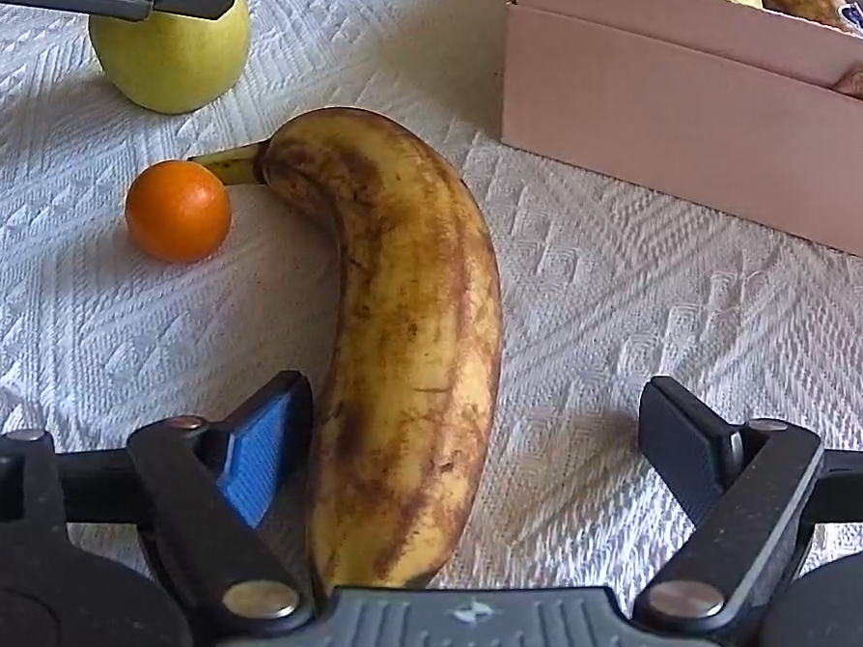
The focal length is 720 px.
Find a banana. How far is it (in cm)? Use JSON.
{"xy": [403, 341], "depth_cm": 13.7}
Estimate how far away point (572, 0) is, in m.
0.19
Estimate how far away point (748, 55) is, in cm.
17.7
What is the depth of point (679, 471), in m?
0.11
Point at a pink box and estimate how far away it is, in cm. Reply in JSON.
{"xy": [803, 148], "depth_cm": 18.3}
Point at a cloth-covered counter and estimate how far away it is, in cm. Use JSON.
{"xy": [658, 322], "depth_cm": 17.9}
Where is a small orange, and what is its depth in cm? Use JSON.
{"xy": [178, 210], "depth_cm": 17.9}
